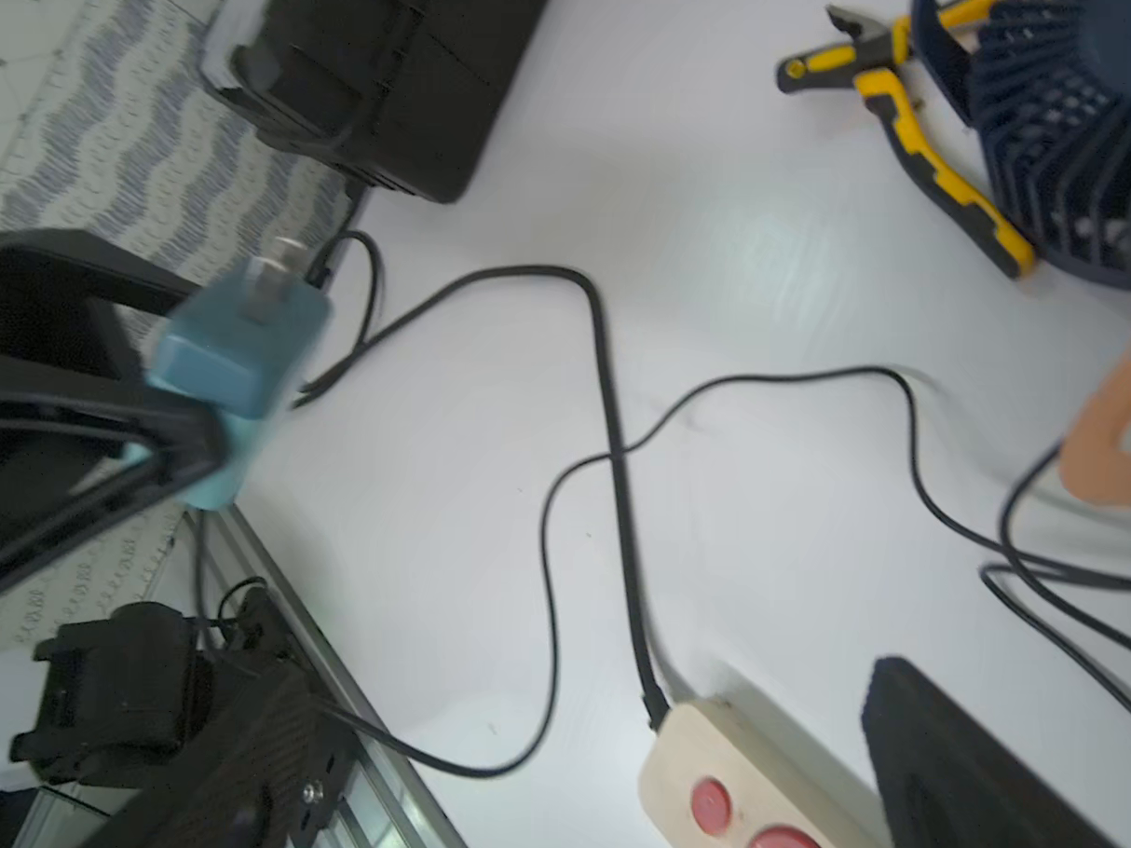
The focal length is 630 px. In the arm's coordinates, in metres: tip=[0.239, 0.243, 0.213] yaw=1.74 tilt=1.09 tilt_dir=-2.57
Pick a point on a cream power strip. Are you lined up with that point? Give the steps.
Cream power strip: at (761, 833)
Spot straight below the gripper: (902, 704)
Error right in the picture ≈ -0.049 m
Error up in the picture ≈ -0.039 m
Picture right, in the arm's axes = (cos(yaw), sin(yaw)) = (cos(1.74), sin(1.74)) = (-0.168, 0.986)
Picture up, in the arm's axes = (-sin(yaw), cos(yaw)) = (-0.986, -0.168)
Move = error right × picture right + error up × picture up = -0.049 × (-0.168, 0.986) + (-0.039) × (-0.986, -0.168) = (0.047, -0.042) m
Target = tip + move = (0.239, 0.243) + (0.047, -0.042) = (0.286, 0.201) m
Distance to move = √(0.047² + (-0.042)²) = 0.063 m
Lined up (within 0.02 m)? 0.063 ≥ 0.02, so no
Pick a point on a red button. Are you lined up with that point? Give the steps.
Red button: at (712, 806)
Spot straight below the gripper: (902, 704)
Error right in the picture ≈ -0.069 m
Error up in the picture ≈ -0.033 m
Picture right, in the arm's axes = (cos(yaw), sin(yaw)) = (cos(1.74), sin(1.74)) = (-0.168, 0.986)
Picture up, in the arm's axes = (-sin(yaw), cos(yaw)) = (-0.986, -0.168)
Move = error right × picture right + error up × picture up = -0.069 × (-0.168, 0.986) + (-0.033) × (-0.986, -0.168) = (0.044, -0.062) m
Target = tip + move = (0.239, 0.243) + (0.044, -0.062) = (0.283, 0.181) m
Distance to move = √(0.044² + (-0.062)²) = 0.076 m
Lined up (within 0.02 m)? 0.076 ≥ 0.02, so no
